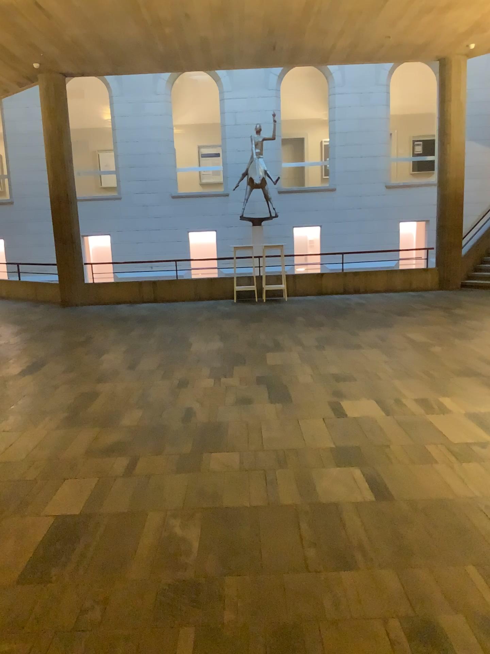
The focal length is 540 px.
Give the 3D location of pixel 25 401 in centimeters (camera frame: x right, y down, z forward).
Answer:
(-199, 74, 494)

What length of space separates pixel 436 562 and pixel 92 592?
60.9 inches

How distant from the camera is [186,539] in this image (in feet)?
8.97

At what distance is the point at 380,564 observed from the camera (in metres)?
2.47

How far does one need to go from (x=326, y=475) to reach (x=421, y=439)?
0.89 meters

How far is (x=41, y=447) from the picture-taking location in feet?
12.9

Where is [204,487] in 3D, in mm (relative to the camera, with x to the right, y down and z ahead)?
(-240, 1012, 3266)

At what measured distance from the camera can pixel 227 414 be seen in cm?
456

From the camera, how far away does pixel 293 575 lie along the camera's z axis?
2426mm

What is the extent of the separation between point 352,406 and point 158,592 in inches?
103

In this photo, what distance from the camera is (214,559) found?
2557mm

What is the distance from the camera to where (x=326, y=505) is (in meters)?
3.00

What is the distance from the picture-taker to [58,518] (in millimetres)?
2965

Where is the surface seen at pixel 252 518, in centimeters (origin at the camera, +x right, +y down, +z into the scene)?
(5, 106, 290)

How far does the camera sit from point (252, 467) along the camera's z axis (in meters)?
3.53

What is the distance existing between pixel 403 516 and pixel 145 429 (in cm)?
213
